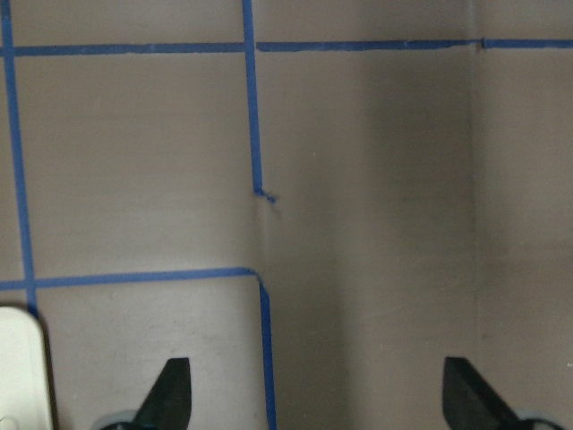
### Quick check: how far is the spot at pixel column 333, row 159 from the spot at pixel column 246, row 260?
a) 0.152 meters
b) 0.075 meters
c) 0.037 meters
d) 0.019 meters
a

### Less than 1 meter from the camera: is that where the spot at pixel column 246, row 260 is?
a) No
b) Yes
b

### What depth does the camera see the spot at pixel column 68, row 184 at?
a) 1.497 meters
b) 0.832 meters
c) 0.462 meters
c

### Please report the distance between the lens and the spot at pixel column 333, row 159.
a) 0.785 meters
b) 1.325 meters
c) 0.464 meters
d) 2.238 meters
c

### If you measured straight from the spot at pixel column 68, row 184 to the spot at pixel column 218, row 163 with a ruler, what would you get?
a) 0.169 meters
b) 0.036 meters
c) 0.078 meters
a

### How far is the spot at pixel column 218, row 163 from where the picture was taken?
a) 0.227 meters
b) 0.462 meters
b

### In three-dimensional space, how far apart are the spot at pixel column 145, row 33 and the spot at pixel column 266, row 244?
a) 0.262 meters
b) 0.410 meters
a

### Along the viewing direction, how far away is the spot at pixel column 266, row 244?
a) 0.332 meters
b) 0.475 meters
b

